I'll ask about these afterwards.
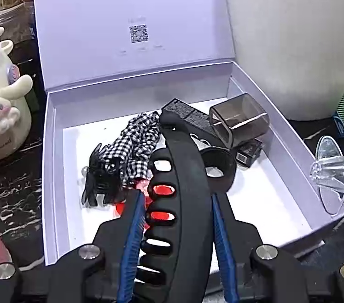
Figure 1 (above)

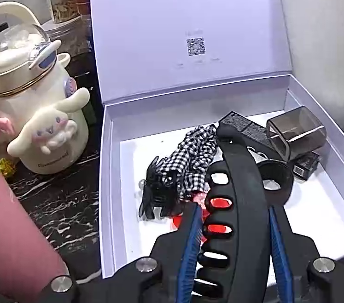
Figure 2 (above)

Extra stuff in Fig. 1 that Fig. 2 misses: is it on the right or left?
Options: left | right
right
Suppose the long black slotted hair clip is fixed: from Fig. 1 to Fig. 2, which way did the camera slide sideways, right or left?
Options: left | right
left
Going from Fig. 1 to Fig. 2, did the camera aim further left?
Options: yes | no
yes
